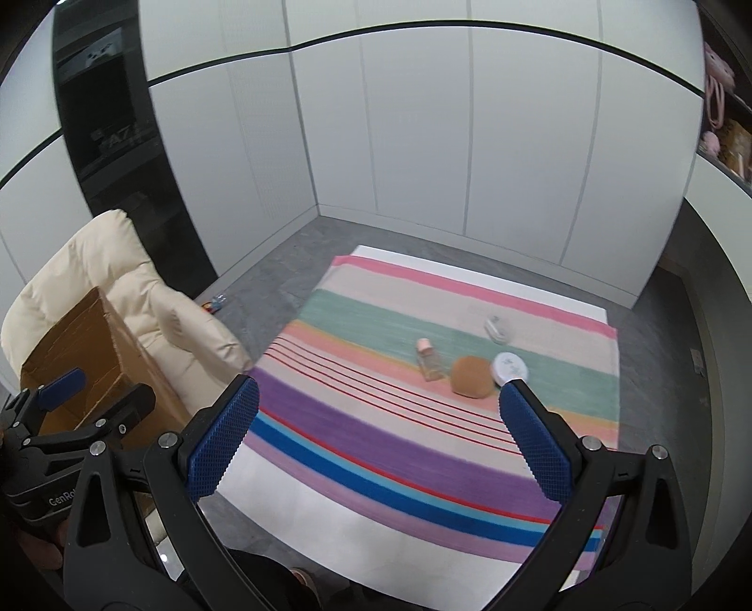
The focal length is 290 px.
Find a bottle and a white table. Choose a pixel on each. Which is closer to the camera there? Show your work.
Bottle: at (429, 360), depth ≈ 41.6 cm
White table: at (301, 517), depth ≈ 26.3 cm
Depths: 26.3 < 41.6
Closer: white table
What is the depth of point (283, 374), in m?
0.41
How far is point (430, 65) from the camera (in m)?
0.84
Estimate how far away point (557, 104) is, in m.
0.69
